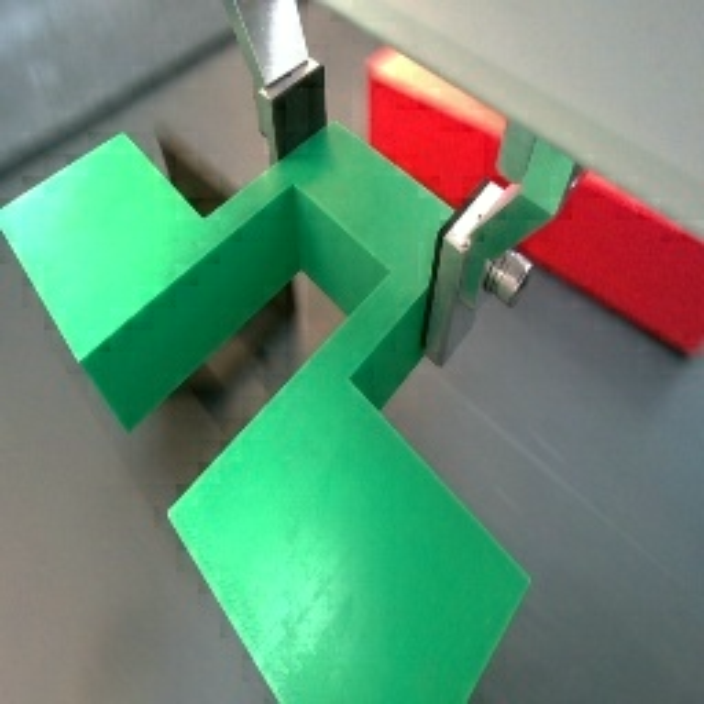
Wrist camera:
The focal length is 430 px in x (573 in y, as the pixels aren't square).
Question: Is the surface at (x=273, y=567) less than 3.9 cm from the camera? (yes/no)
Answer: no

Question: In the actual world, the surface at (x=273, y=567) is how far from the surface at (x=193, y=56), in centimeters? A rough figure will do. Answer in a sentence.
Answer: That's roughly 44 cm.

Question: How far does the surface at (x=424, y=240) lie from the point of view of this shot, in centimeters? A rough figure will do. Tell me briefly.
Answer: 14 cm or so.

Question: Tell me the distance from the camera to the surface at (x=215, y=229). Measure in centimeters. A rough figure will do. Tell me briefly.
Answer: 14 cm, roughly.

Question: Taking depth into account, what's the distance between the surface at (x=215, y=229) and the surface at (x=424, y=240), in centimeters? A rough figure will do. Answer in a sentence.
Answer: The distance is about 7 cm.

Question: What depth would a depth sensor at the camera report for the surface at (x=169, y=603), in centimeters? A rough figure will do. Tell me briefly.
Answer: Somewhere near 19 cm.

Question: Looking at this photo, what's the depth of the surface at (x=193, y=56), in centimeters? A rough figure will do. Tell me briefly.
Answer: Roughly 42 cm.

